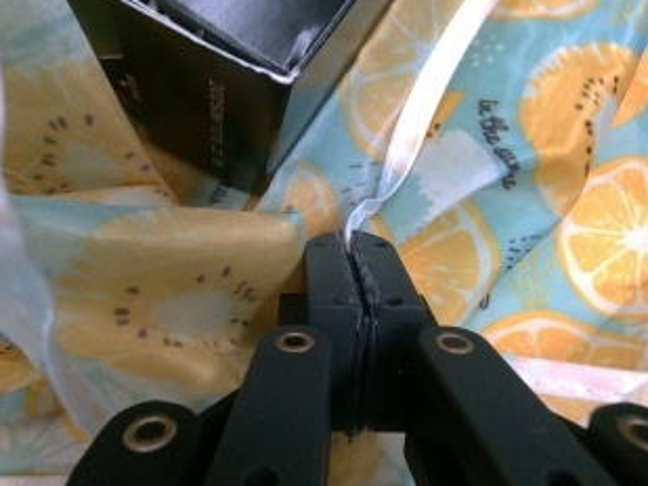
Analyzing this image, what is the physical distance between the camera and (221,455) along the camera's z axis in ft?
0.158

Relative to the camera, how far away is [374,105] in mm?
112

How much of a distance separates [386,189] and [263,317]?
0.121 ft

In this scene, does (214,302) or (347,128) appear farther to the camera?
(347,128)

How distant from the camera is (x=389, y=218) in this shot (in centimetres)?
10.0

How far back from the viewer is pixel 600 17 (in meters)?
0.121

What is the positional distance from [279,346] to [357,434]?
2.8cm

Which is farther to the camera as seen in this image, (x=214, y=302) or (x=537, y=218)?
(x=537, y=218)

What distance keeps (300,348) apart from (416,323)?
0.068 ft

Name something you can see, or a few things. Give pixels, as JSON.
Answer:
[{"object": "cloth", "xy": [586, 147]}]

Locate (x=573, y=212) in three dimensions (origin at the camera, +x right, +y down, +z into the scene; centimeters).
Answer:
(7.1, -0.9, 13.2)

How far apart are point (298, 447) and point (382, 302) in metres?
0.031

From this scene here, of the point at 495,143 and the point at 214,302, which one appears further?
the point at 495,143

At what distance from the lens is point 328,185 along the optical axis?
0.309ft

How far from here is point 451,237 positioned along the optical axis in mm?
107

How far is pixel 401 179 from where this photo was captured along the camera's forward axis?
0.099m

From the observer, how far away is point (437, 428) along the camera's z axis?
63mm

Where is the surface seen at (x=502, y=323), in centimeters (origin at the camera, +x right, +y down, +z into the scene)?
(4.3, 1.9, 11.1)
